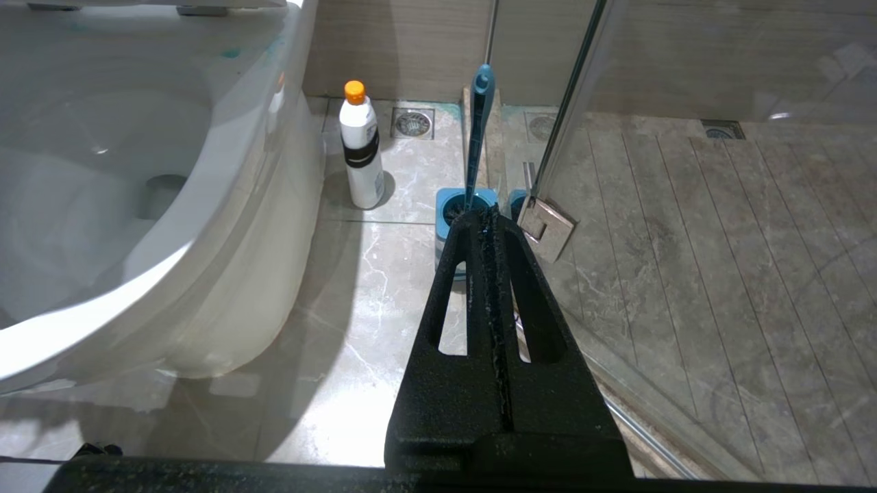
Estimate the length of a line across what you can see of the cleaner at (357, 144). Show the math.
Physical span ≈ 5.8 cm
Edges: (343, 147), (378, 141)
Span in pixels = √((378 − 343)² + (147 − 141)²) = 36 px
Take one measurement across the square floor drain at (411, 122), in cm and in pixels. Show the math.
Physical span ≈ 8.6 cm
Edges: (392, 122), (433, 124)
Span in pixels = √((433 − 392)² + (124 − 122)²) = 41 px
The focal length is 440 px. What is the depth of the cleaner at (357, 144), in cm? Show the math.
Depth = focal length × physical span ÷ span in pixels = 440 × 5.8 ÷ 36 = 70.9 cm
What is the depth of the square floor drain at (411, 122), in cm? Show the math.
Depth = focal length × physical span ÷ span in pixels = 440 × 8.6 ÷ 41 = 92.3 cm
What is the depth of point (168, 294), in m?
0.36
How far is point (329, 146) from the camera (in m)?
0.88
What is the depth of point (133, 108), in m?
0.58
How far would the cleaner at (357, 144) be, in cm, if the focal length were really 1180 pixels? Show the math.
Depth = focal length × physical span ÷ span in pixels = 1180 × 5.8 ÷ 36 = 190.1 cm
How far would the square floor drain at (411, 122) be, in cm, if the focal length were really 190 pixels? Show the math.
Depth = focal length × physical span ÷ span in pixels = 190 × 8.6 ÷ 41 = 39.9 cm
